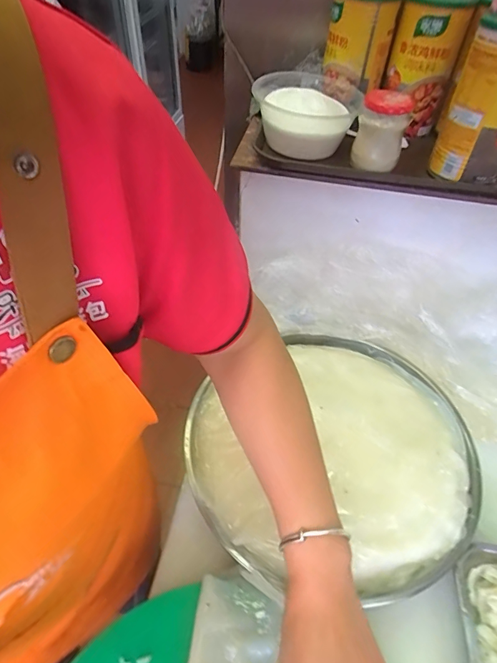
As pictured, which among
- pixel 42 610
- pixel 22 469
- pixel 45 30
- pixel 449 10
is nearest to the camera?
pixel 45 30

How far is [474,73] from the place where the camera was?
506 millimetres

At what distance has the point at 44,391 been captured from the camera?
203 millimetres

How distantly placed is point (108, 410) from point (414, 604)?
0.481 metres

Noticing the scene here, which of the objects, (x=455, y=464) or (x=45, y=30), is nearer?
(x=45, y=30)

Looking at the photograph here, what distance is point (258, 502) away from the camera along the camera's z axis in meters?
0.526

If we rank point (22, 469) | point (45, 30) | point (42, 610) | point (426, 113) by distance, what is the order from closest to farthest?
point (45, 30) → point (22, 469) → point (42, 610) → point (426, 113)

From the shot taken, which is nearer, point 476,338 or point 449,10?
point 449,10

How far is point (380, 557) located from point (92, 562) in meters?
0.336

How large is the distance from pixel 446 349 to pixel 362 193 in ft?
0.964

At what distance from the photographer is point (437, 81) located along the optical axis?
0.607 metres

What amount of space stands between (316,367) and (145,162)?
0.524 m

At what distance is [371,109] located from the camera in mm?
520

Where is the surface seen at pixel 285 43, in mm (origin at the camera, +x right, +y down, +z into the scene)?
(62, -486, 693)

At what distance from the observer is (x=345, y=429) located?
59.8 cm

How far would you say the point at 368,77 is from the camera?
62.4cm

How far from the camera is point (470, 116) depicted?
51.0 centimetres

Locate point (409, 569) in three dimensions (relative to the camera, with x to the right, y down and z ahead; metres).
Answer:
(0.199, 0.293, 0.506)

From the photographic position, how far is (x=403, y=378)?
2.254 feet

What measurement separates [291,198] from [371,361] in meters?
0.306

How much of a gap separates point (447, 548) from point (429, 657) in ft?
0.391

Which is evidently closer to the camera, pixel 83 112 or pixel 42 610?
pixel 83 112

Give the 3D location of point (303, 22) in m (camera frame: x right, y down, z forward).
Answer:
(0.090, -0.502, 0.668)
